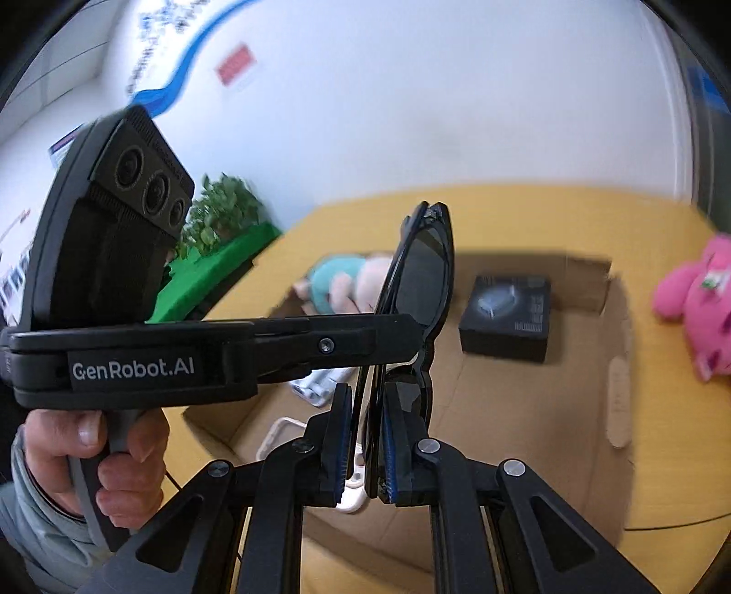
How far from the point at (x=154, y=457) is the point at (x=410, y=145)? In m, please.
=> 0.843 meters.
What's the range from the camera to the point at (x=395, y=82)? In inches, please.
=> 22.1 inches.
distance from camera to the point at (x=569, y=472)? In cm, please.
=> 16.4 centimeters.
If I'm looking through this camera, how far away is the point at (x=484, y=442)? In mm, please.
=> 222 millimeters.
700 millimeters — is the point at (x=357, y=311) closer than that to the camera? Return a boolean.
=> True
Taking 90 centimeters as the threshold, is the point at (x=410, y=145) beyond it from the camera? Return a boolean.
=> False
